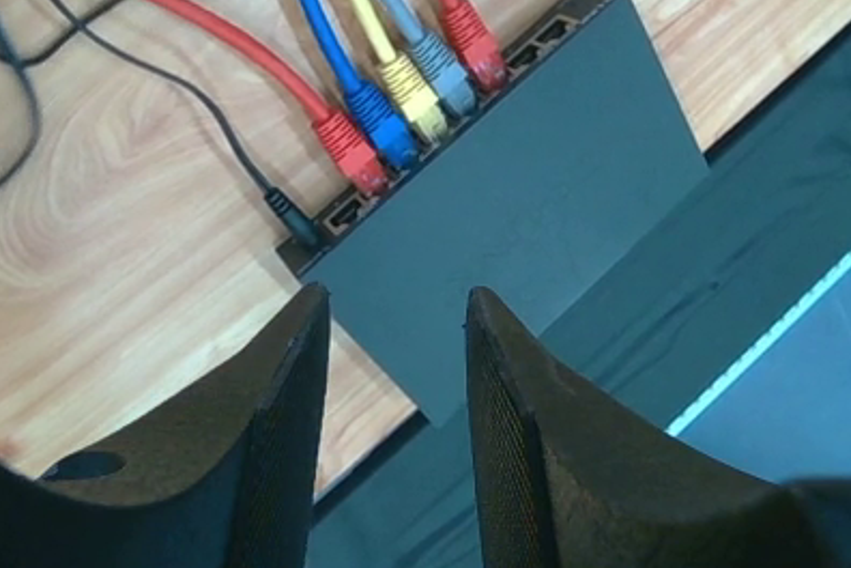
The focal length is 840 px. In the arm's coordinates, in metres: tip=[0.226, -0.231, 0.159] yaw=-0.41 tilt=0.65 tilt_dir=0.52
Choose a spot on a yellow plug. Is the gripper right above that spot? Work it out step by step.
Yellow plug: at (402, 80)
Where the gripper would land: (208, 105)
Gap right in the image ≈ 0.064 m
Gap up in the image ≈ 0.006 m
Image right, in the arm's axes = (cos(yaw), sin(yaw)) = (cos(-0.41), sin(-0.41)) = (0.917, -0.399)
Image up, in the arm's axes = (-sin(yaw), cos(yaw)) = (0.399, 0.917)
Move = gap right * image right + gap up * image up = 0.064 * (0.917, -0.399) + 0.006 * (0.399, 0.917) = (0.061, -0.020) m
Target = tip + move = (0.226, -0.231) + (0.061, -0.020) = (0.287, -0.251) m
Length of the move = sqrt(0.061^2 + (-0.020)^2) = 0.064 m
Lined up (within 0.02 m)? 0.064 >= 0.02, so no
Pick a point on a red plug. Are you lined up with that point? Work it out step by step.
Red plug: at (476, 44)
Where the gripper would land: (208, 105)
Gap right in the image ≈ 0.092 m
Gap up in the image ≈ 0.017 m
Image right, in the arm's axes = (cos(yaw), sin(yaw)) = (cos(-0.41), sin(-0.41)) = (0.917, -0.399)
Image up, in the arm's axes = (-sin(yaw), cos(yaw)) = (0.399, 0.917)
Move = gap right * image right + gap up * image up = 0.092 * (0.917, -0.399) + 0.017 * (0.399, 0.917) = (0.091, -0.021) m
Target = tip + move = (0.226, -0.231) + (0.091, -0.021) = (0.317, -0.252) m
Length of the move = sqrt(0.091^2 + (-0.021)^2) = 0.093 m
Lined up (within 0.02 m)? 0.093 >= 0.02, so no
